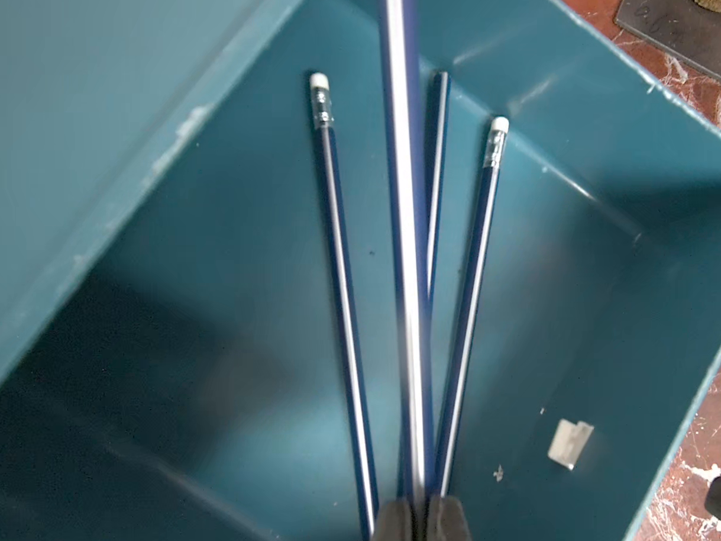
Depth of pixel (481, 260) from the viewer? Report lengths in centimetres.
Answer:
The camera is 15.3 cm from pixel (481, 260).
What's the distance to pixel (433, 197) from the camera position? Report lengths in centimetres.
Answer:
Estimated at 15.7 cm.
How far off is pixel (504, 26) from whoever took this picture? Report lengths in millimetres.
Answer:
123 mm.
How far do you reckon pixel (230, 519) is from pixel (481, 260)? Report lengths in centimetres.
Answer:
12.9 cm
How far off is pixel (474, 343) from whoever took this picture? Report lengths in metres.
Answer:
Around 0.154 m.
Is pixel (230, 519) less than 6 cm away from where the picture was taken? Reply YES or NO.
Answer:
NO
